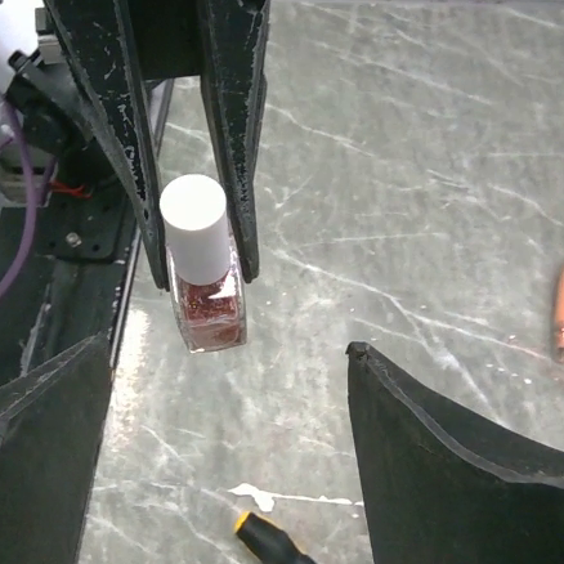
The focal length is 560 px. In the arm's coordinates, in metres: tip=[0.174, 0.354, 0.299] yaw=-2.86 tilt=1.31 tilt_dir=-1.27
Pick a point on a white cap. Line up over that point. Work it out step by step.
White cap: pixel (193, 196)
Going straight down, the gripper lands at: (264, 475)
Error right in the image ≈ -0.005 m
Error up in the image ≈ 0.027 m
Image right, in the arm's axes = (cos(yaw), sin(yaw)) = (cos(-2.86), sin(-2.86)) = (-0.961, -0.278)
Image up, in the arm's axes = (-sin(yaw), cos(yaw)) = (0.278, -0.961)
Move = error right · image right + error up · image up = -0.005 · (-0.961, -0.278) + 0.027 · (0.278, -0.961) = (0.012, -0.025) m
Goal = tip + move = (0.174, 0.354) + (0.012, -0.025) = (0.186, 0.329) m
Distance to move = √(0.012² + (-0.025)²) = 0.028 m
Lined up already (within 0.02 m)? 0.028 ≥ 0.02, so no
